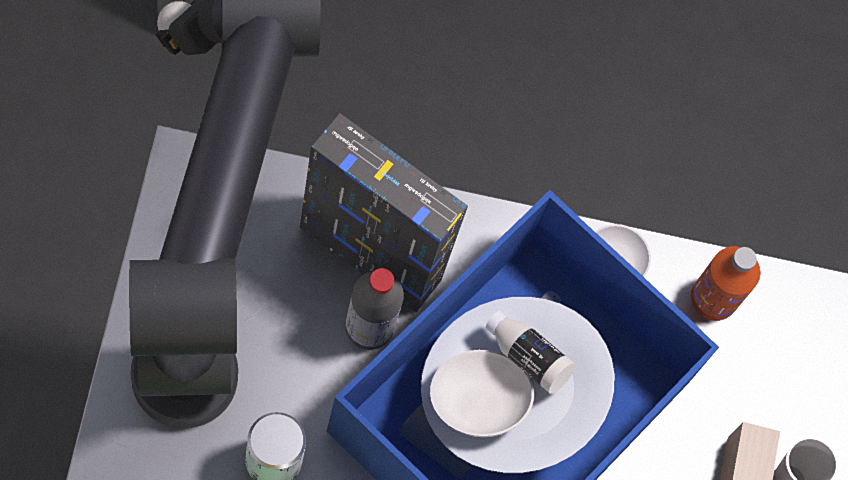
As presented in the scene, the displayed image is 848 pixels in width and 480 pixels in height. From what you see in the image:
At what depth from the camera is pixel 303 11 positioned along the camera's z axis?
2329 millimetres

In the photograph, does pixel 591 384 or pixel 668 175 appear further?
pixel 668 175

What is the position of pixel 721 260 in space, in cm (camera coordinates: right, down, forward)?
(39.4, 2.7, 260.6)

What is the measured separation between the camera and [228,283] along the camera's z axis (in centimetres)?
214.1

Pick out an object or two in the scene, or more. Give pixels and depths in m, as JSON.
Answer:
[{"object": "can", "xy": [275, 447], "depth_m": 2.474}, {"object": "bottle", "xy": [531, 352], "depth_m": 2.492}]

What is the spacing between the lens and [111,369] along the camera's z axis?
259.8 centimetres

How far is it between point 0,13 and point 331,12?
0.626m

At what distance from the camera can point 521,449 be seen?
249.6 centimetres

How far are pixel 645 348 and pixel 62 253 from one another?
130.4 cm

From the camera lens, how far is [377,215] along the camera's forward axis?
2.471 metres

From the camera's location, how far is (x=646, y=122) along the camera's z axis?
3779 millimetres

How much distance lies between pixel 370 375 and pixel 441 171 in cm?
125.1

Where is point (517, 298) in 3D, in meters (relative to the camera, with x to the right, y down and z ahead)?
(0.123, 0.077, 2.588)

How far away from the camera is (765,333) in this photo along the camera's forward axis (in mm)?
2716

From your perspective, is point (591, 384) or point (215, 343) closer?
point (215, 343)

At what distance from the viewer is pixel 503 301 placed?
2589 millimetres

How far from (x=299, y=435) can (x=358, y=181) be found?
1.095 ft

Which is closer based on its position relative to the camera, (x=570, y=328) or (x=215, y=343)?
(x=215, y=343)
